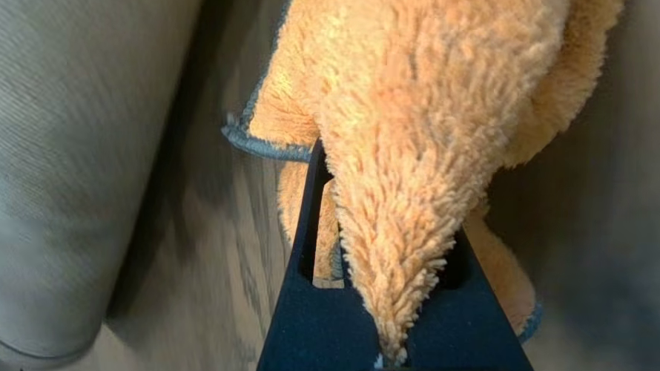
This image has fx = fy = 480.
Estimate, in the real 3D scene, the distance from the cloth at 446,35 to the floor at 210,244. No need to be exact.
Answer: I get 0.24 m.
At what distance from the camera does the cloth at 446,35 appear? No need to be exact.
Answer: The cloth at 446,35 sits about 0.08 m away.
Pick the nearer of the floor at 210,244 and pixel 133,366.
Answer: Closer: the floor at 210,244
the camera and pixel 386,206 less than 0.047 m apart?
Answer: nope
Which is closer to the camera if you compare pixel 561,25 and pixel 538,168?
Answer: Pixel 561,25 is the nearer one.
